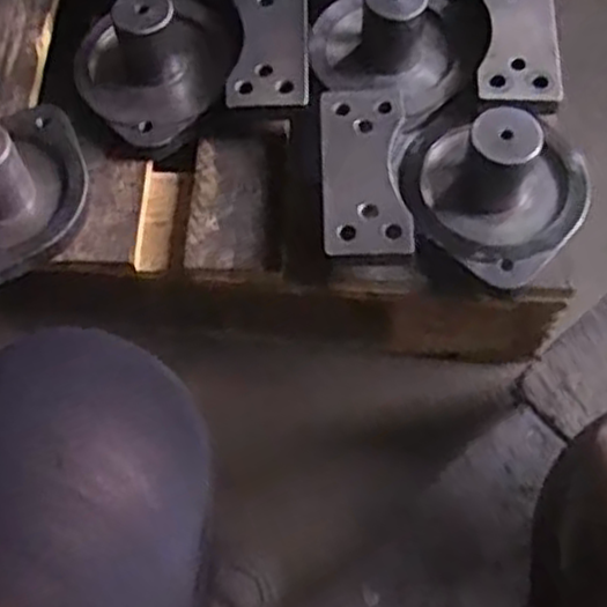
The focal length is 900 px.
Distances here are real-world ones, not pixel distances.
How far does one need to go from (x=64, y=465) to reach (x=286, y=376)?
1.756 ft

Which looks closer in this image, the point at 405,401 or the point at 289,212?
the point at 289,212

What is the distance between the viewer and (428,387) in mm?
779

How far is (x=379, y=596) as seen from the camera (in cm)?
41.2

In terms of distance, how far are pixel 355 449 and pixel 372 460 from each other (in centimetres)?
1.7

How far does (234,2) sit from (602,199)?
1.268 ft

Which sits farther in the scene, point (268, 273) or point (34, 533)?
point (268, 273)

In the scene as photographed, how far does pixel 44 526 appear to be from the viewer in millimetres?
252

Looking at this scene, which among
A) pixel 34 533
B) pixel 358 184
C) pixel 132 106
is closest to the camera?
pixel 34 533

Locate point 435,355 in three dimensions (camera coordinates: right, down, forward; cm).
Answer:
(11.3, 4.4, 78.3)

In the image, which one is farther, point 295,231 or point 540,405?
point 295,231

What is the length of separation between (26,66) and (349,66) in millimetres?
300

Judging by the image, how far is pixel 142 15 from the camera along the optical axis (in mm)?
694

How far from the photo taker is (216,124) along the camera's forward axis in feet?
2.321

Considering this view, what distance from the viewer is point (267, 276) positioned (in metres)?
0.696

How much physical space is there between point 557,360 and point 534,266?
8.43 inches

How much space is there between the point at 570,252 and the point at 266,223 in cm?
32.6

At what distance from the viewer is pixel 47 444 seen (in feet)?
0.861

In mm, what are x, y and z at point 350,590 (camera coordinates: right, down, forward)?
(21, 129, 413)

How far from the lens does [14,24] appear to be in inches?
31.84

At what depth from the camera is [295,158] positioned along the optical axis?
69.2 centimetres

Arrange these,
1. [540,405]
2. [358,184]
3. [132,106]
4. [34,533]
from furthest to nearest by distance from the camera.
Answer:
[132,106], [358,184], [540,405], [34,533]

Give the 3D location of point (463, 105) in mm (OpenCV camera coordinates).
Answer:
(127, -158, 719)
